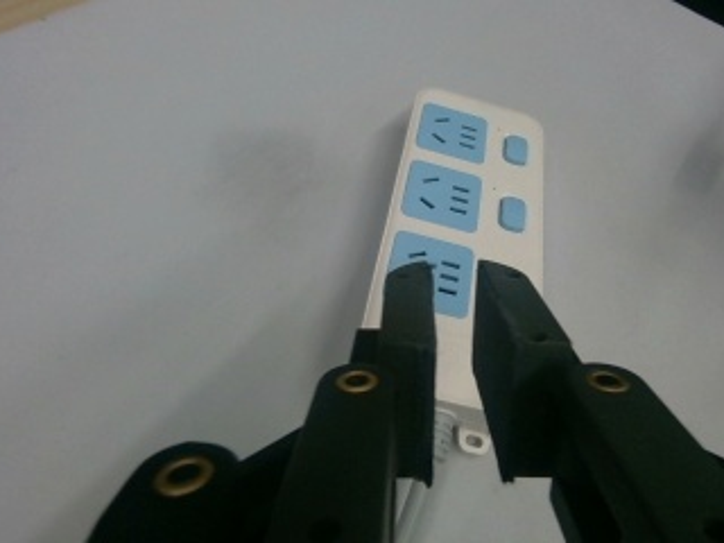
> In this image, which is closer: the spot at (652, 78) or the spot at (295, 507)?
spot at (295, 507)
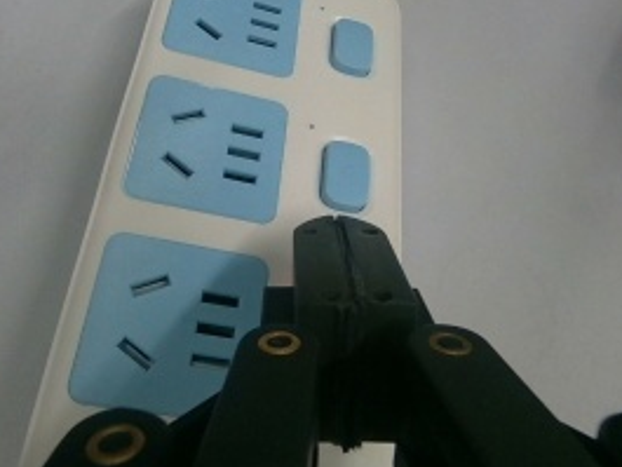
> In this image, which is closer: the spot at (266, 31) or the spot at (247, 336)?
spot at (247, 336)
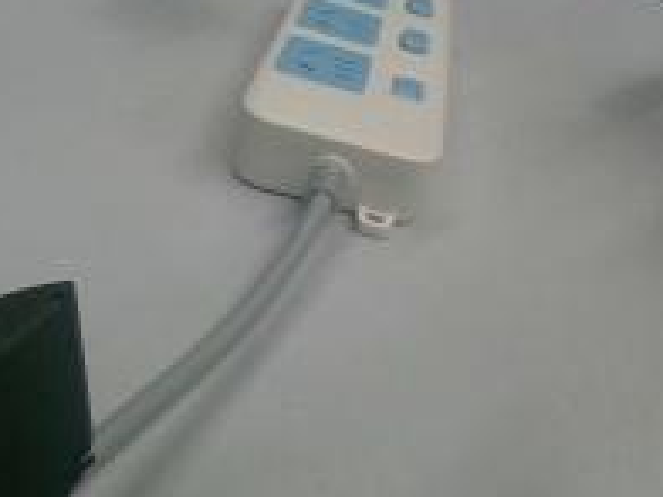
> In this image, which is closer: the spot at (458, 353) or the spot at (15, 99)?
spot at (458, 353)
